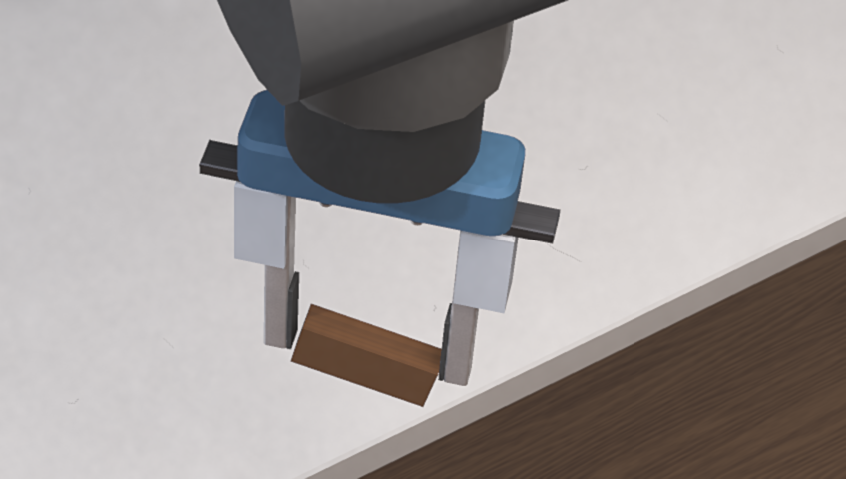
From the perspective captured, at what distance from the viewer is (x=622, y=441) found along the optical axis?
1.830 meters

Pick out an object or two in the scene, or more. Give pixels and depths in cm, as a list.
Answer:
- block (367,355): 86.9 cm

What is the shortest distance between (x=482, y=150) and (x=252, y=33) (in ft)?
0.378

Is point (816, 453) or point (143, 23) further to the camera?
point (816, 453)

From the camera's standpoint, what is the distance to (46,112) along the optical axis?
123.1cm

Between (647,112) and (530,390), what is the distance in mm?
183

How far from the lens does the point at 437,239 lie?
117.9cm

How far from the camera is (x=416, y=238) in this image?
118.0 centimetres

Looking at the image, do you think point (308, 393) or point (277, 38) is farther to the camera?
point (308, 393)

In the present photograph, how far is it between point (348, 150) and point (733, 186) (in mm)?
493

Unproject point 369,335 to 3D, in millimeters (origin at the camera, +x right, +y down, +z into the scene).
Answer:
(-21, 38, 871)

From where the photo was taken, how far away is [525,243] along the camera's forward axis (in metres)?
1.177

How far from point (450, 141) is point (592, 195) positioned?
0.453 meters

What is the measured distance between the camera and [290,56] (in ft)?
2.201

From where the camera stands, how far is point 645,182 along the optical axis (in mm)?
1201

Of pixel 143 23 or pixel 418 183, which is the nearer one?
pixel 418 183

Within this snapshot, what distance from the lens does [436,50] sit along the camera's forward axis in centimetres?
70.5

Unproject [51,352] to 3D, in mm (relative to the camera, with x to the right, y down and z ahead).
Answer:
(-193, 59, 1139)
